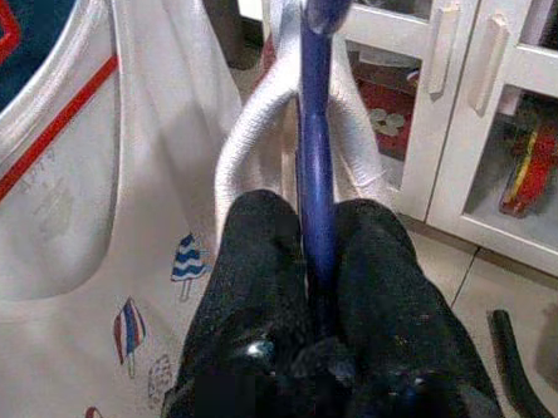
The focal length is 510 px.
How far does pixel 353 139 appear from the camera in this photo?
4.44 inches

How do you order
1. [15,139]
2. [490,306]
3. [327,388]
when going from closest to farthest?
1. [327,388]
2. [15,139]
3. [490,306]

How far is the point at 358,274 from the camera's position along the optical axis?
7.3 centimetres

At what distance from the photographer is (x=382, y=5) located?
814 mm

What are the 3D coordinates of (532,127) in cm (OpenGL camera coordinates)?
(40.7, 13.2, -81.1)

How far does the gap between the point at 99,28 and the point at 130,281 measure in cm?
16.1

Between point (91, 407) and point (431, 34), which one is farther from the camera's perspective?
point (431, 34)

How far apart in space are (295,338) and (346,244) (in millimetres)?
23

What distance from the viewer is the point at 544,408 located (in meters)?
0.794

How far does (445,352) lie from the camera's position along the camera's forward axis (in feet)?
0.202

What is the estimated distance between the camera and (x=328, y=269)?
0.081 meters

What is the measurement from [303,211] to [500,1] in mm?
708

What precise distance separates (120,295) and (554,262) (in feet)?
2.818

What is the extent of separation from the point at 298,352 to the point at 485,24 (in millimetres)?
759

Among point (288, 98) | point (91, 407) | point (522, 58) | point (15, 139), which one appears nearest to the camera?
point (288, 98)

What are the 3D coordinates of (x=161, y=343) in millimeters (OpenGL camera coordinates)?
(-89, -101, -385)

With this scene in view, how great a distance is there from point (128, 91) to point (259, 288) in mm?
258

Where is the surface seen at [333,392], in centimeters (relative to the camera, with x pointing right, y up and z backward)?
(0.7, -2.2, -6.2)

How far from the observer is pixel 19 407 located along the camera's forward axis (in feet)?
0.861

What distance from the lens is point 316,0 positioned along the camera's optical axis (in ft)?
0.222

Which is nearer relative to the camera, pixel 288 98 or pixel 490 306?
pixel 288 98

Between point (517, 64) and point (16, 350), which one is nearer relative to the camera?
point (16, 350)

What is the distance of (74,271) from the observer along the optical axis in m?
0.294
